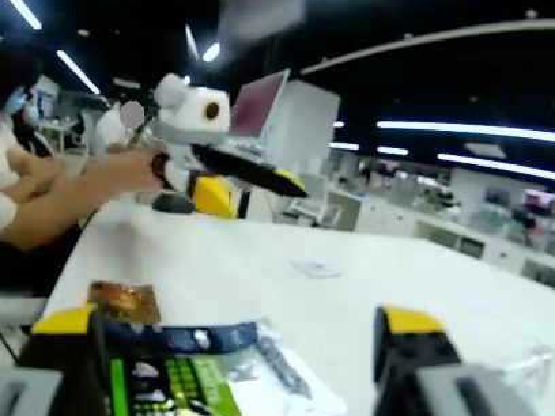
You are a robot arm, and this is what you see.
Say the depth of the surface at column 342, row 139.
539.3 centimeters
Estimate depth: the surface at column 210, row 161.
33.2 centimeters
Quick sanity check: the surface at column 157, row 173 more than 59 centimeters out from the camera?
no
Compute the norm of the vector from the surface at column 342, row 139 to the surface at column 257, row 258.
532.3 centimeters
